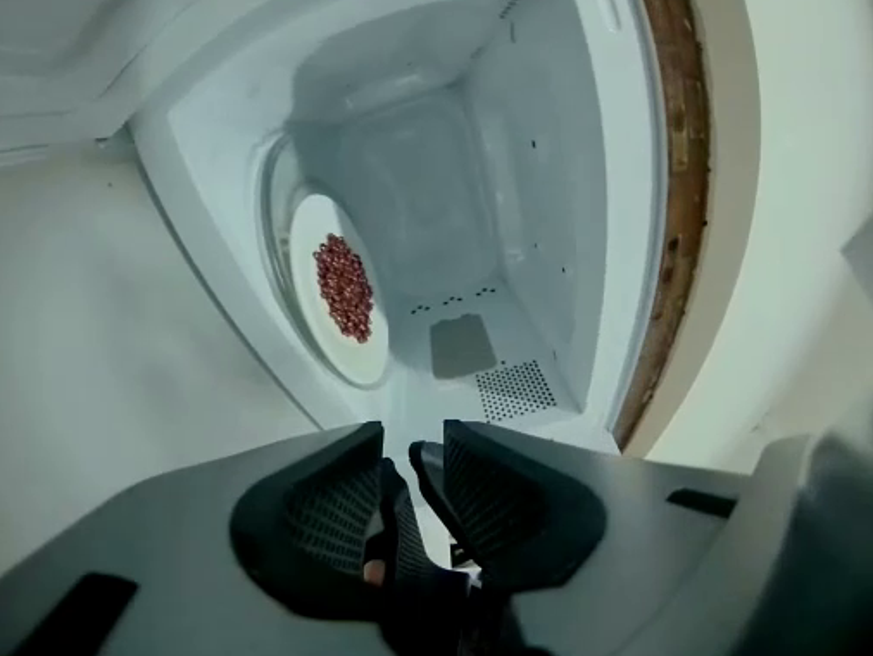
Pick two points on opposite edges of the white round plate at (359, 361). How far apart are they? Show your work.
Actual size ≈ 14.8 cm
Edges: (313, 194), (361, 383)
Apparent size = sqrt((361 - 313)^2 + (383 - 194)^2) = 195 px
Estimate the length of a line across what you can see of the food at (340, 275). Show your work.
Actual size ≈ 8.6 cm
Edges: (327, 237), (363, 340)
Apparent size = sqrt((363 - 327)^2 + (340 - 237)^2) = 109 px
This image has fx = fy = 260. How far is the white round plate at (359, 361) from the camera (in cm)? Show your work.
Depth = focal length * actual size / apparent size = 260 * 14.8 / 195 = 19.7 cm
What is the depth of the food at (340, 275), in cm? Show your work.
Depth = focal length * actual size / apparent size = 260 * 8.6 / 109 = 20.5 cm
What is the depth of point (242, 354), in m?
0.152
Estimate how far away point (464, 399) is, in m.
0.238
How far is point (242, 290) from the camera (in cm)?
12.4
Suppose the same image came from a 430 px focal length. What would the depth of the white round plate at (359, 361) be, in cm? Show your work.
Depth = focal length * actual size / apparent size = 430 * 14.8 / 195 = 32.6 cm
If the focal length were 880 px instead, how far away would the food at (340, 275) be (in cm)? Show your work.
Depth = focal length * actual size / apparent size = 880 * 8.6 / 109 = 69.4 cm
